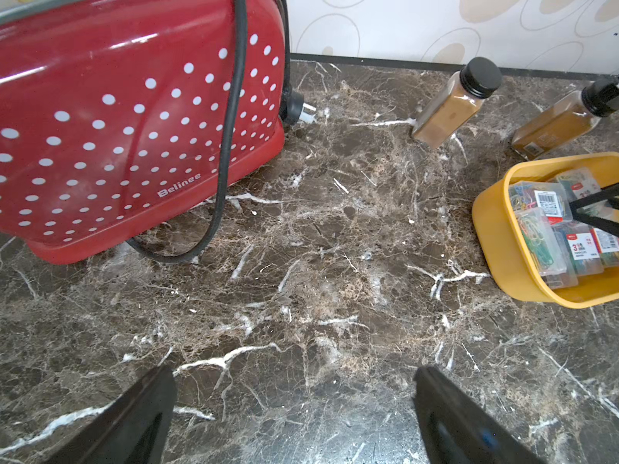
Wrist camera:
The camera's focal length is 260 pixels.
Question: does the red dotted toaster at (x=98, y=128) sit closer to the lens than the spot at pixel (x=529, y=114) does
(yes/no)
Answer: yes

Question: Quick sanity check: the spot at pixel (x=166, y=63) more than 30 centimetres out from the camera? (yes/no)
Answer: no

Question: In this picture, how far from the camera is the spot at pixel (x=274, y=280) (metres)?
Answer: ~0.294 metres

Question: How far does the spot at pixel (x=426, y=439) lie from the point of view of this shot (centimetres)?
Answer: ~8.9 centimetres

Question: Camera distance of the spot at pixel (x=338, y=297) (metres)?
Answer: ~0.306 metres

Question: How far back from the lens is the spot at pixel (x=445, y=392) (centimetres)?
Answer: ~8.0 centimetres

